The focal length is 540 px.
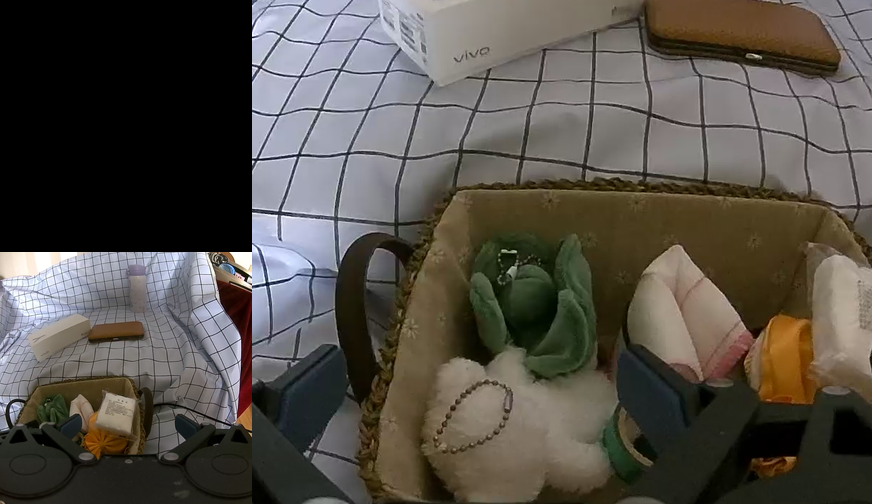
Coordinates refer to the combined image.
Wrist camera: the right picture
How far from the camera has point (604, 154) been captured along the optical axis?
285 millimetres

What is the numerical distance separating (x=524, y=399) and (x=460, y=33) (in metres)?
0.216

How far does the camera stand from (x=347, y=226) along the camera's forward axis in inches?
10.69

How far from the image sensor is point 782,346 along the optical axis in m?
0.206

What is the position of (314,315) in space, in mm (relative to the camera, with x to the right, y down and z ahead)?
(-148, 40, 296)

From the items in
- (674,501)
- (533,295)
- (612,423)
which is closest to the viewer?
(674,501)

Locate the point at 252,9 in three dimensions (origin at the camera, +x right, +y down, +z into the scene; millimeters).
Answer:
(-263, -212, 371)

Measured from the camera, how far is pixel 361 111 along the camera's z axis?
0.996ft

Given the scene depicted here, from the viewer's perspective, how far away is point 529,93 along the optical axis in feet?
1.017

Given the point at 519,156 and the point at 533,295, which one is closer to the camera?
the point at 533,295

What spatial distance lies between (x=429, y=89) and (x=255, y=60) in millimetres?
144

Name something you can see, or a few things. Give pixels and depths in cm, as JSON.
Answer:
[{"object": "white plush", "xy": [517, 432], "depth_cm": 19.4}, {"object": "dark handle", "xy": [355, 306], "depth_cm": 18.5}, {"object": "green plush", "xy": [534, 306], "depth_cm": 25.2}, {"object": "folded pink-and-white cloth", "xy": [684, 313], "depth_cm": 25.7}, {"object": "white box", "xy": [509, 1], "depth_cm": 30.1}, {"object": "brown case", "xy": [742, 30], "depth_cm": 34.2}]

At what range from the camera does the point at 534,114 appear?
0.953ft

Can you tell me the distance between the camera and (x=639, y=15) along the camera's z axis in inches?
14.77

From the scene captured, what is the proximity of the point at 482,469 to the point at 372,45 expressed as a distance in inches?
11.83

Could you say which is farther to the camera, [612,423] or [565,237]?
[565,237]

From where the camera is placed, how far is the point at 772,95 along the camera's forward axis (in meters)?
0.314

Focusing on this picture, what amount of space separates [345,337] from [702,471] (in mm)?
150
